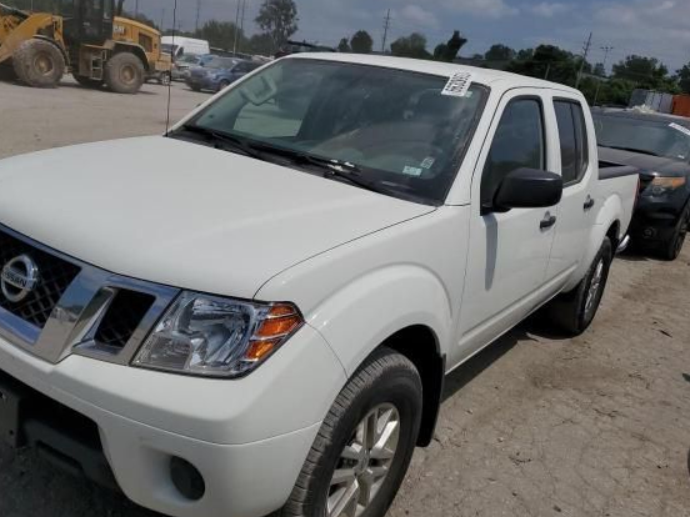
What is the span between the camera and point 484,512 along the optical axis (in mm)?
2972

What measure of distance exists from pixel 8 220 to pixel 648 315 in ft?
18.8

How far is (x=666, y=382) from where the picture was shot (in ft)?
15.5

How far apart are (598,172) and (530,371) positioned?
4.77 ft

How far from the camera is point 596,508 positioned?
3.12 metres

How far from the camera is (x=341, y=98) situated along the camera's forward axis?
11.1ft

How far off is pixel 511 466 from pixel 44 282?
2403 millimetres

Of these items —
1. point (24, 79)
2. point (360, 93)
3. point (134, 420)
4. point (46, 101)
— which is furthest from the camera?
point (24, 79)

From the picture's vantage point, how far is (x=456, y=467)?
10.8 ft

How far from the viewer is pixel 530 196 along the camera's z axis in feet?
9.39

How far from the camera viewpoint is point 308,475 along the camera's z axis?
2055 mm

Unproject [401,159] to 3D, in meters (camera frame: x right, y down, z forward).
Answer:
(0.25, -0.43, 2.96)

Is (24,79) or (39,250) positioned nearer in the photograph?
(39,250)

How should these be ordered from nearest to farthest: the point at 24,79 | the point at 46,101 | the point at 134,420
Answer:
1. the point at 134,420
2. the point at 46,101
3. the point at 24,79

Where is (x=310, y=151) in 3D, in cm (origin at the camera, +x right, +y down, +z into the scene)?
(-16, -49, 310)

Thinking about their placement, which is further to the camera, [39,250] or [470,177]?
[470,177]

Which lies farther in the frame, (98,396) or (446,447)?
(446,447)

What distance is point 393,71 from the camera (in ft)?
11.2

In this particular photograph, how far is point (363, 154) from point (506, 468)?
1701 millimetres

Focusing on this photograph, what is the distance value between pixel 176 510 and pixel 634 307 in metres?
5.63

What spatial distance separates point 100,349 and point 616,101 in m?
46.3

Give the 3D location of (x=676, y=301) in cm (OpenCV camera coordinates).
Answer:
(339, 44, 697)

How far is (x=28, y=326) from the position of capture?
2.04 m
